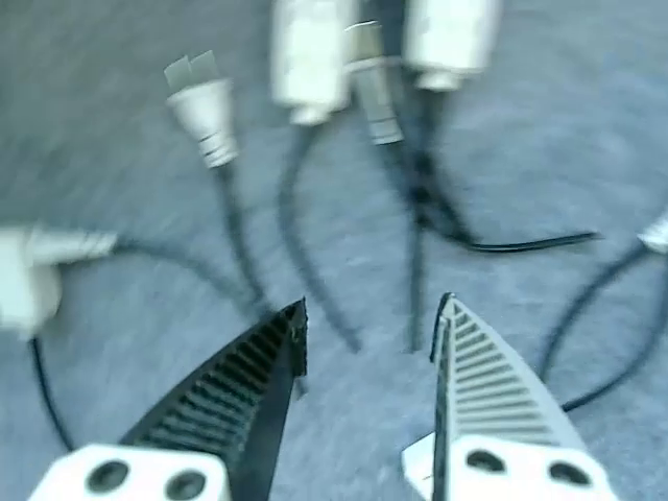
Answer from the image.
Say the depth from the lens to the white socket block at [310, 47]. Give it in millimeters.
About 211 millimeters.
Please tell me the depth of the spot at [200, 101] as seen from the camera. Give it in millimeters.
About 230 millimeters.
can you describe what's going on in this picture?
a two-fingered gripper is held open over a soft-looking blue-grey surface. several short cables with pale plugs and connectors are spread out in front of it. the image is fairly blurry, especially around the upper part.
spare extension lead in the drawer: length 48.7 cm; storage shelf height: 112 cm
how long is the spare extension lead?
48.7 cm
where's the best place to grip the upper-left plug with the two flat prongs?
by its white plastic body
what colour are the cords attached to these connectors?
the cords are black.
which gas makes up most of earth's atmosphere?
nitrogen
